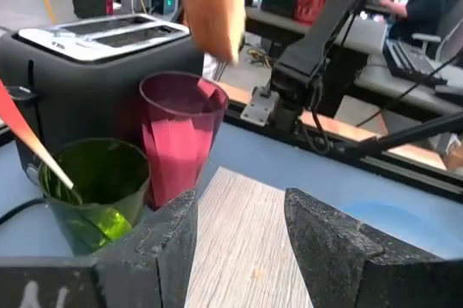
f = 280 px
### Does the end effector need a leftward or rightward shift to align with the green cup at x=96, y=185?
Left.

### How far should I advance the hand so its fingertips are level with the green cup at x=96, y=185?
~15.7cm.

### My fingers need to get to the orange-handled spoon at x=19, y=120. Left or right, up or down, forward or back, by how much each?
Left: 16.2cm; up: 1.0cm; forward: 10.9cm.

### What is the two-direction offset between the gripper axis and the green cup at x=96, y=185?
Left: 13.4cm; down: 6.8cm.

